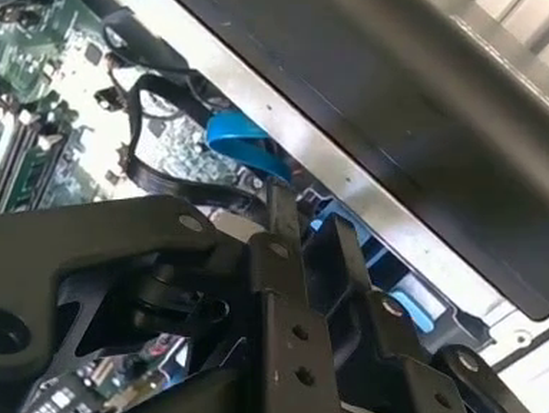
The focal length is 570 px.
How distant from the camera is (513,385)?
0.34 m

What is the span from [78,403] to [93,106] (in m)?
0.26

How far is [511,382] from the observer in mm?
345

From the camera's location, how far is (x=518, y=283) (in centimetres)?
14.0

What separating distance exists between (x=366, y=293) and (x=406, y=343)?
1.7cm

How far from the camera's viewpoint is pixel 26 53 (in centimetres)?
37.6

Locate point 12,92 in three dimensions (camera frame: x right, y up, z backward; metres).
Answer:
(-0.178, 0.077, -0.393)

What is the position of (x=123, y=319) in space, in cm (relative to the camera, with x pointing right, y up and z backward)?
(-2.7, -2.0, -10.1)

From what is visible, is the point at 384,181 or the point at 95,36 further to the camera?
the point at 95,36

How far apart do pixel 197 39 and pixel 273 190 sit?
45 mm

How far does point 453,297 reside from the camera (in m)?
0.15

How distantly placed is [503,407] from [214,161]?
0.26 meters

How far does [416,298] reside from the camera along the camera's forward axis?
0.17 meters

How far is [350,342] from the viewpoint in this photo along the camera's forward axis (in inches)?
4.62

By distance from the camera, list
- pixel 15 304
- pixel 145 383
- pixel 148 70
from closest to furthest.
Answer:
pixel 15 304
pixel 148 70
pixel 145 383

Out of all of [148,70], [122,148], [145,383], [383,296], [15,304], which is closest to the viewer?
[15,304]

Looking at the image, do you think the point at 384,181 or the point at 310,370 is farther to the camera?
the point at 384,181

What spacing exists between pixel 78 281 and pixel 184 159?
0.876 feet

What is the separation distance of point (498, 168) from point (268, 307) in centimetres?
7.1

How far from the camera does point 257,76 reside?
0.15 m

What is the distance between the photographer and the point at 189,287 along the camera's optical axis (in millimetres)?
107

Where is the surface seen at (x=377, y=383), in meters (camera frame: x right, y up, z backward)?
(0.019, -0.032, -0.101)

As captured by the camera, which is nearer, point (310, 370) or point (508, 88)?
point (310, 370)
